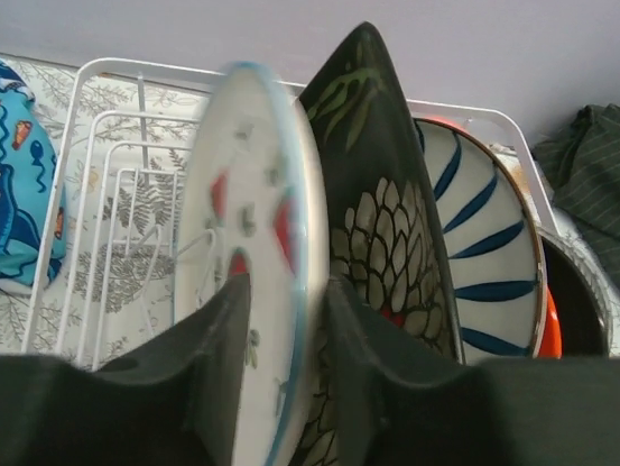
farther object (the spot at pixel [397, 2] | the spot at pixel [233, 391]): the spot at pixel [397, 2]
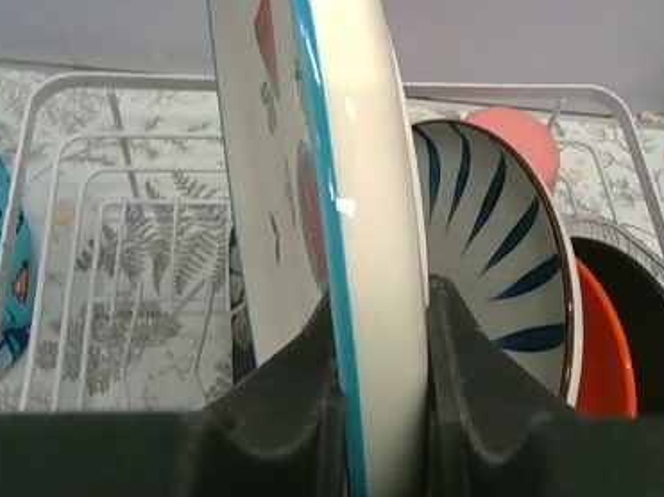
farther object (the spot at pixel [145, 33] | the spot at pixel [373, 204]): the spot at pixel [145, 33]
